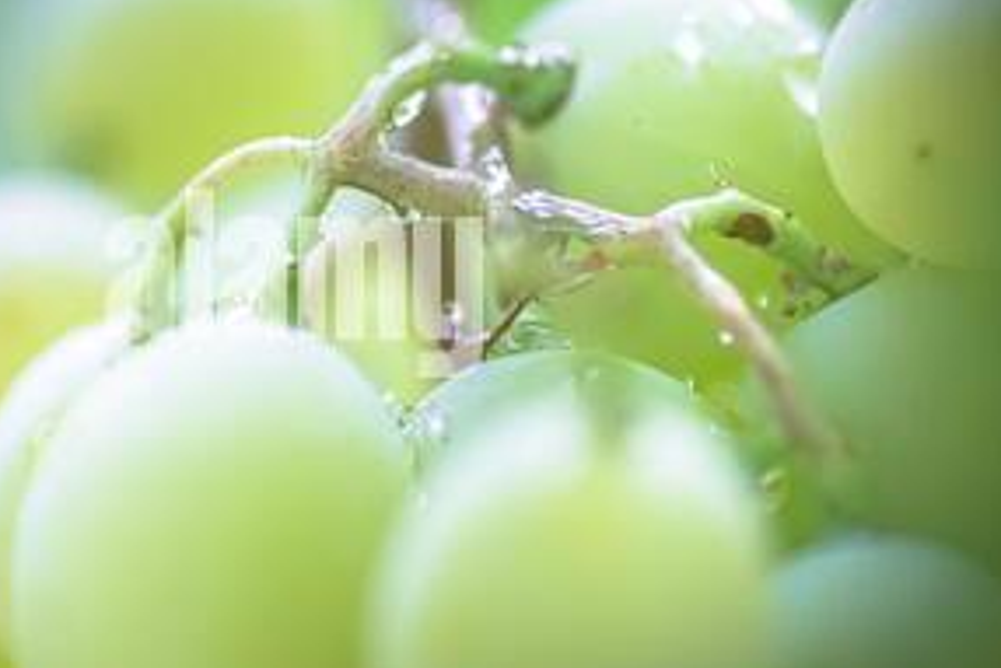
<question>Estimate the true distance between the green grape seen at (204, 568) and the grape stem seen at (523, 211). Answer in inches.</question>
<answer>0.8 in</answer>
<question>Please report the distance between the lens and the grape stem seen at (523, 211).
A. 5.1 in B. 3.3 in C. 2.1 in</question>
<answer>A.</answer>
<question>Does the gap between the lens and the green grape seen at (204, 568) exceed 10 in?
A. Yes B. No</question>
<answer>B.</answer>
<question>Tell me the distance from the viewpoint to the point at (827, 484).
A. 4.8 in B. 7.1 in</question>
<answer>A.</answer>
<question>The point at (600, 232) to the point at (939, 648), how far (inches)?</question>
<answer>0.8 in</answer>
